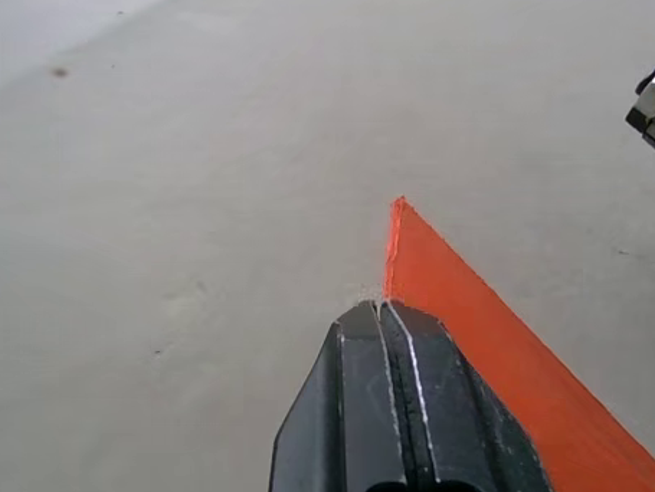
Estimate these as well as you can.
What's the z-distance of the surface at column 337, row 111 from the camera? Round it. approximately 6 inches
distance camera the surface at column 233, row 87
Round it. approximately 6 inches
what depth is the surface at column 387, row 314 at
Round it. approximately 3 inches
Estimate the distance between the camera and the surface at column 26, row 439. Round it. approximately 3 inches
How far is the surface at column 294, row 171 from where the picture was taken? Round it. approximately 5 inches
